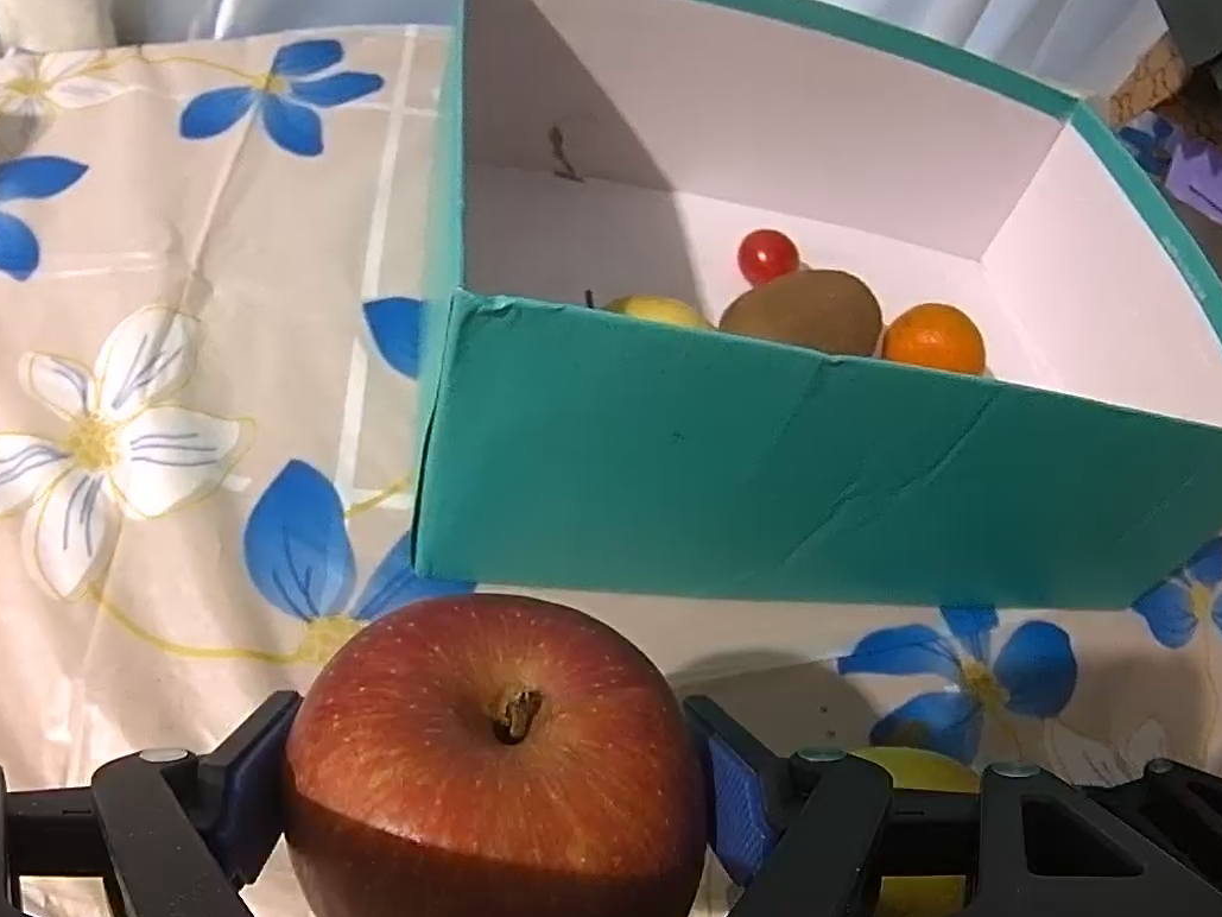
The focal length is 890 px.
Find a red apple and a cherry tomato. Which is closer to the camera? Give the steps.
Red apple: at (495, 778), depth ≈ 10.1 cm
Cherry tomato: at (766, 252), depth ≈ 33.2 cm
Depths: 10.1 < 33.2
Closer to the camera: red apple
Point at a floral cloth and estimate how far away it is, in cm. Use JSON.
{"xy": [46, 467], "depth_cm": 25.4}
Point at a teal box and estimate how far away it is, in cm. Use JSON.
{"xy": [627, 113], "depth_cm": 34.5}
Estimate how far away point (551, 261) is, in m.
0.34
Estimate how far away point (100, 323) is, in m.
0.29
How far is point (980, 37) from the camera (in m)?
0.51
